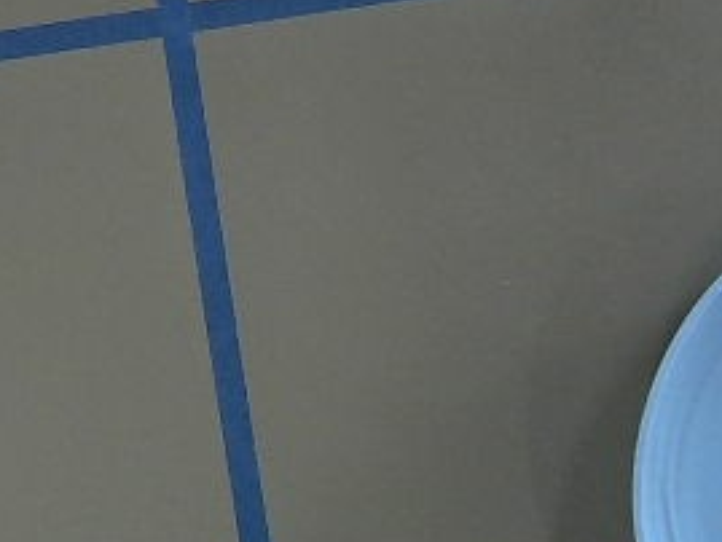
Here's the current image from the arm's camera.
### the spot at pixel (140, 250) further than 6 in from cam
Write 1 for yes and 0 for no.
1

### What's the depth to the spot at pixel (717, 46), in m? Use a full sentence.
The depth of the spot at pixel (717, 46) is 0.428 m.

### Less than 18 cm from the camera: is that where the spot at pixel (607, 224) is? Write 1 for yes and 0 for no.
0

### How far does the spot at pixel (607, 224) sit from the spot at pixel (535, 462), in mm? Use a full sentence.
The spot at pixel (535, 462) and the spot at pixel (607, 224) are 82 mm apart.

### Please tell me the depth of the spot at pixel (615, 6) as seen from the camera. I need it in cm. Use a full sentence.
The spot at pixel (615, 6) lies at roughly 42.3 cm from the camera.

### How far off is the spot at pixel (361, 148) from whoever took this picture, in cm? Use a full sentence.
The range from the camera to the spot at pixel (361, 148) is 41.0 cm.

